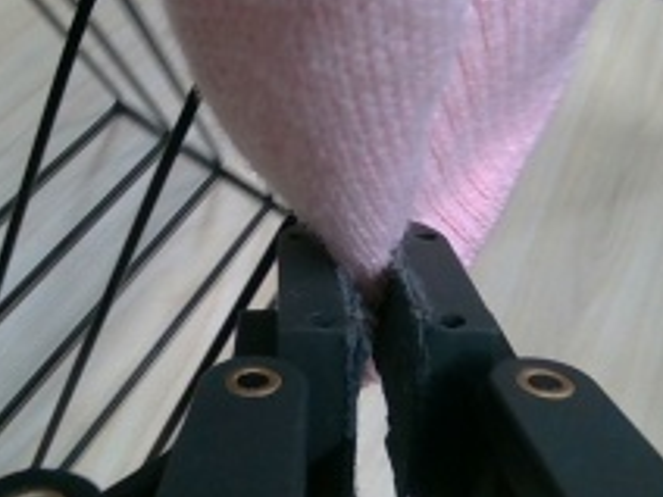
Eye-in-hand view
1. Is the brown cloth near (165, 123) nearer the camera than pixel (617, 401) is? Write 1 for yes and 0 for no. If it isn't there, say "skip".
skip
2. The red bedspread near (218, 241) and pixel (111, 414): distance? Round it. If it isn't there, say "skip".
skip
3. how far apart pixel (395, 1) and pixel (304, 295)
Round it.
4 cm
4. Give a pixel on the cloth, and its distance along the optical axis in centimetres. If it isn't there, say "skip".
(370, 92), 8 cm
